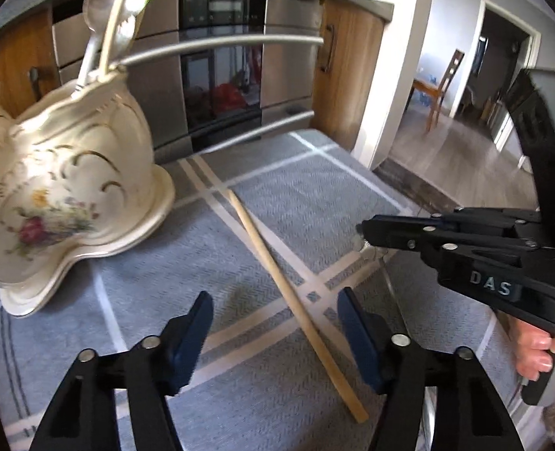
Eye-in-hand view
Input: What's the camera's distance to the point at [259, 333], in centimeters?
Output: The depth is 12.5 centimeters.
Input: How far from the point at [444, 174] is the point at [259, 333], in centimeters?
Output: It comes to 164.2 centimeters.
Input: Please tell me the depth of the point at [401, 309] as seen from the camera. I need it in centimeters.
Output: I'd say 13.8 centimeters.
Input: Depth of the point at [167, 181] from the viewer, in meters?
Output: I'd estimate 0.169 meters.
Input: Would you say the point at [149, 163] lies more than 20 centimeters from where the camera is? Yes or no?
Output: No
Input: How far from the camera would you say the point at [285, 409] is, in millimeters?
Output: About 97 millimeters.
